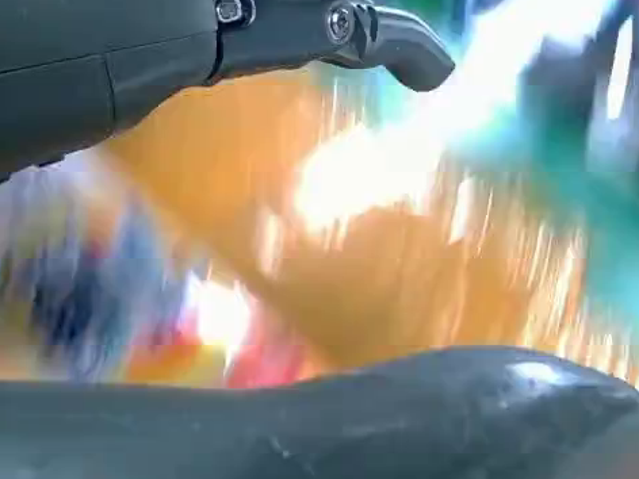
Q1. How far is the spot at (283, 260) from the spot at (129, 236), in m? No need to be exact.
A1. About 0.08 m apart.

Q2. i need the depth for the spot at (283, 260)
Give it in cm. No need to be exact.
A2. The depth is 30 cm.

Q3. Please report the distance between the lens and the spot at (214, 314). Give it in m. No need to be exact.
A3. The depth is 0.25 m.

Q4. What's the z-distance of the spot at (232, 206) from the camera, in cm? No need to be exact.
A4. 31 cm.

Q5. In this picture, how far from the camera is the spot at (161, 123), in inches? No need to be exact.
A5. Estimated at 13 in.

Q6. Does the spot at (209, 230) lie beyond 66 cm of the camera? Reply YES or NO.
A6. NO.

